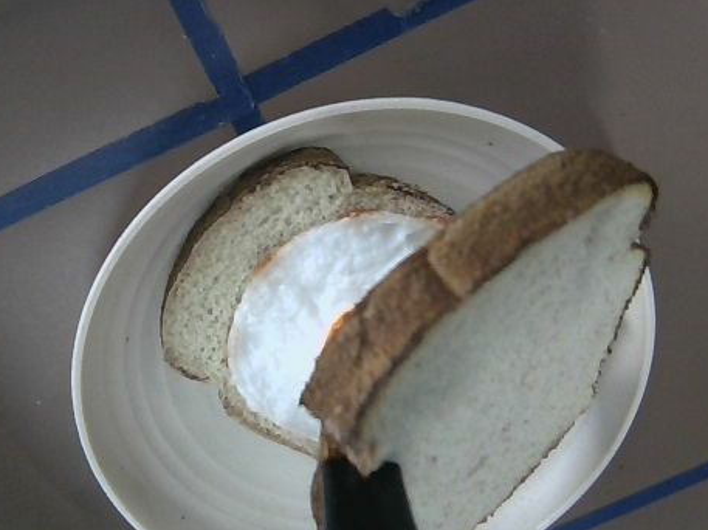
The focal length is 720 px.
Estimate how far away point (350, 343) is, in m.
0.14
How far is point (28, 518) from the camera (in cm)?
28.1
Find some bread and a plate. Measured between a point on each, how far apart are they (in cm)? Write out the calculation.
Bread: at (460, 371), depth: about 15.3 cm
Plate: at (205, 487), depth: about 27.3 cm
Difference in the image plane: about 9.8 cm
Depth difference = 27.3 - 15.3 = 12.0 cm
Total distance = sqrt(difference in the image plane^2 + depth difference^2) = sqrt(9.8^2 + 12.0^2) = 15.5 cm
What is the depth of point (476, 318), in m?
0.15
